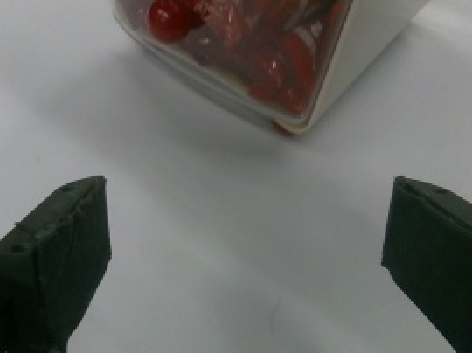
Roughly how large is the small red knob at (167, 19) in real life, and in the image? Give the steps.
True span ~ 1.6 cm
Edge pixels: (152, 4), (185, 36)
Span in pixels = sqrt((185 - 152)**2 + (36 - 4)**2) = 46 px
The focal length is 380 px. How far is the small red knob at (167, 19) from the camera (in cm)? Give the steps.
Depth = focal length * true span / span in pixels = 380 * 1.6 / 46 = 13.2 cm
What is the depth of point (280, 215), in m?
0.162
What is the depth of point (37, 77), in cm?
20.5
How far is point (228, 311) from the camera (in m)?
0.138
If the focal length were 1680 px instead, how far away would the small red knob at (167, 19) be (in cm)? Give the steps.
Depth = focal length * true span / span in pixels = 1680 * 1.6 / 46 = 58.4 cm
